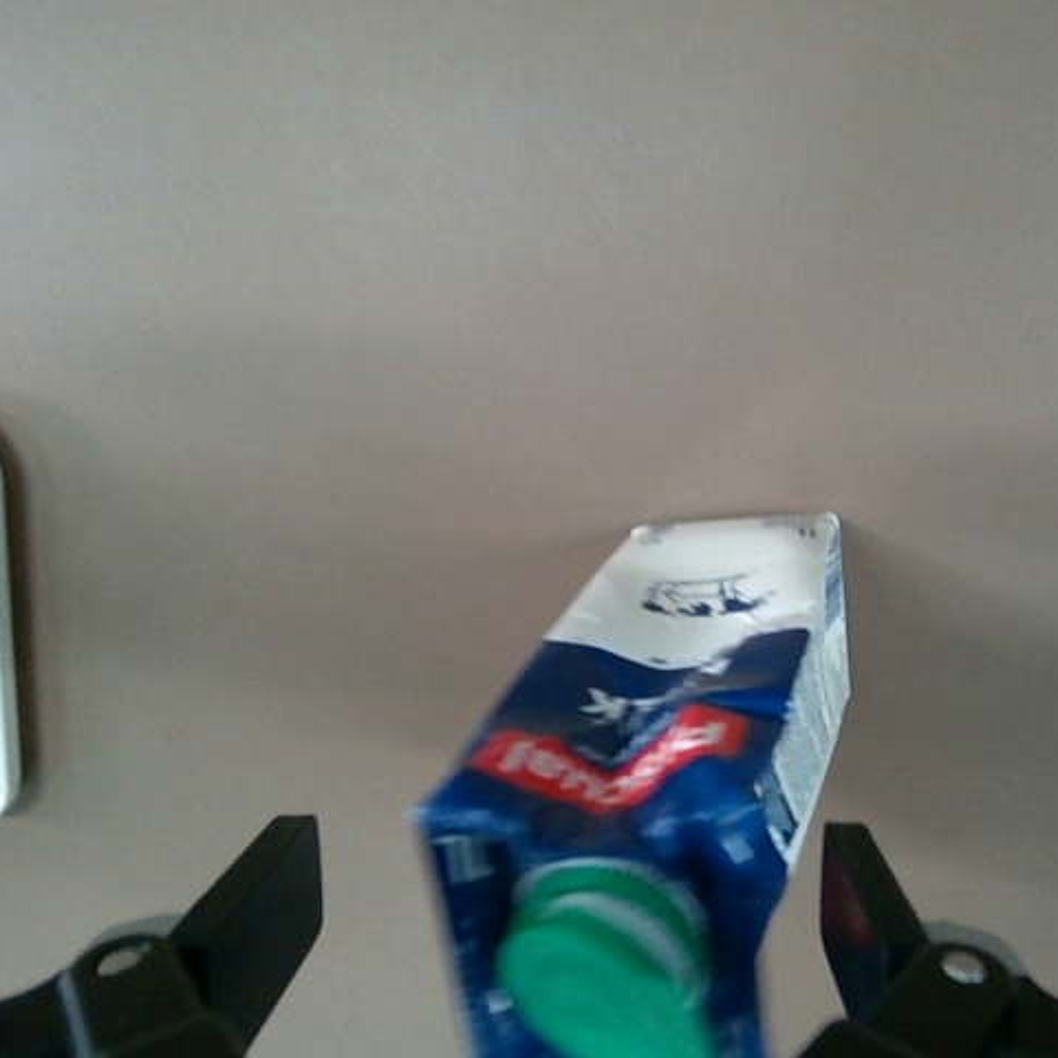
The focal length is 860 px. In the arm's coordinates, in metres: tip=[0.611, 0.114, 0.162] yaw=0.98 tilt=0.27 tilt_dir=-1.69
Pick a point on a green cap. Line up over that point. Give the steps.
Green cap: pixel (598, 973)
Spot straight below the gripper: (579, 842)
Offset right in the picture ~ 0.014 m
Offset up in the picture ~ 0.007 m (as if seen from straight overhead; perspective puts the point's pixel below the landing spot)
Picture right, in the arm's axes = (cos(yaw), sin(yaw)) = (cos(0.98), sin(0.98)) = (0.557, 0.830)
Picture up, in the arm's axes = (-sin(yaw), cos(yaw)) = (-0.830, 0.557)
Move = offset right * picture right + offset up * picture up = 0.014 * (0.557, 0.830) + 0.007 * (-0.830, 0.557) = (0.002, 0.016) m
Target = tip + move = (0.611, 0.114) + (0.002, 0.016) = (0.613, 0.130) m
Distance to move = sqrt(0.002**2 + 0.016**2) = 0.016 m
Lined up before moving (within 0.02 m)? 0.016 < 0.02, so yes
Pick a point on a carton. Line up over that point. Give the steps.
Carton: pixel (675, 704)
Spot straight below the gripper: (579, 842)
Offset right in the picture ~ 0.014 m
Offset up in the picture ~ 0.022 m
Picture right, in the arm's axes = (cos(yaw), sin(yaw)) = (cos(0.98), sin(0.98)) = (0.557, 0.830)
Picture up, in the arm's axes = (-sin(yaw), cos(yaw)) = (-0.830, 0.557)
Move = offset right * picture right + offset up * picture up = 0.014 * (0.557, 0.830) + 0.022 * (-0.830, 0.557) = (-0.010, 0.024) m
Target = tip + move = (0.611, 0.114) + (-0.010, 0.024) = (0.601, 0.138) m
Distance to move = sqrt((-0.010)**2 + 0.024**2) = 0.026 m
Lined up before moving (within 0.02 m)? 0.026 >= 0.02, so no
